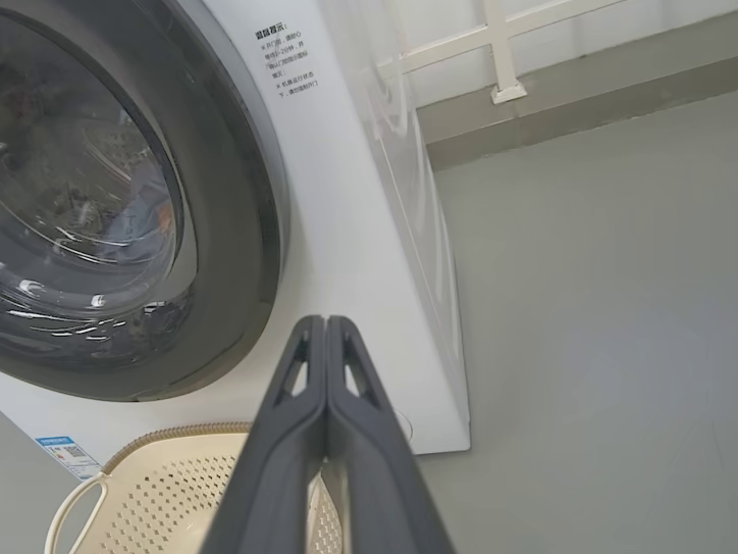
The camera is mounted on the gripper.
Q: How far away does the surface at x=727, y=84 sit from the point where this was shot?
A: 100 centimetres
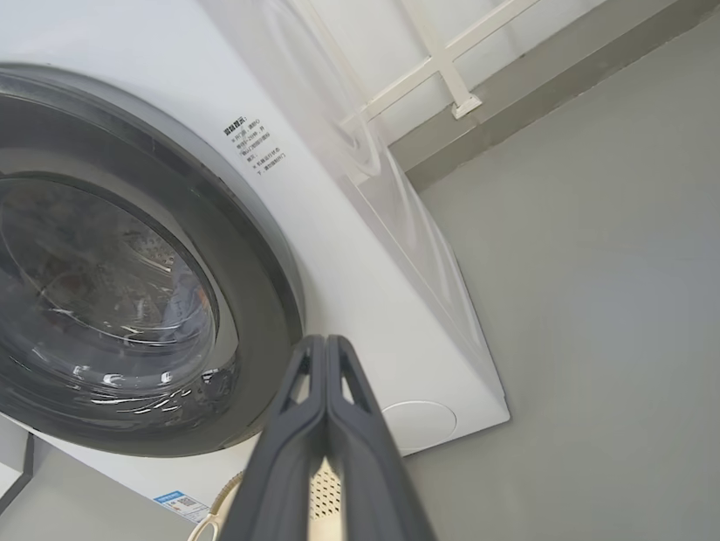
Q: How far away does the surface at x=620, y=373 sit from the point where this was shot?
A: 51 centimetres
